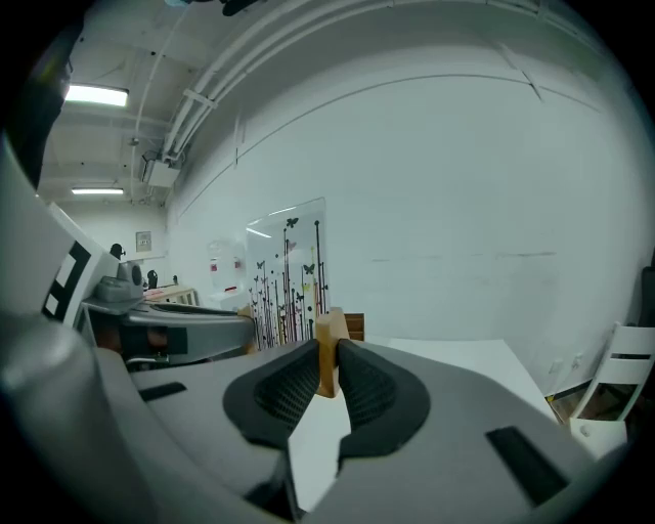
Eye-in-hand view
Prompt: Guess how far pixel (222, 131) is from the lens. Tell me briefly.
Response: The estimated depth of pixel (222, 131) from the camera is 141.5 centimetres.

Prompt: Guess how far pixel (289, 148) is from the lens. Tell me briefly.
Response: The estimated depth of pixel (289, 148) from the camera is 94.8 centimetres.

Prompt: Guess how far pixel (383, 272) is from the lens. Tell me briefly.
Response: The estimated depth of pixel (383, 272) from the camera is 75.5 centimetres.

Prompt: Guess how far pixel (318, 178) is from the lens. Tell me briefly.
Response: The estimated depth of pixel (318, 178) from the camera is 86.7 centimetres.

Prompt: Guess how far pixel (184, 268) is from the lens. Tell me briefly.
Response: The estimated depth of pixel (184, 268) from the camera is 236.8 centimetres.

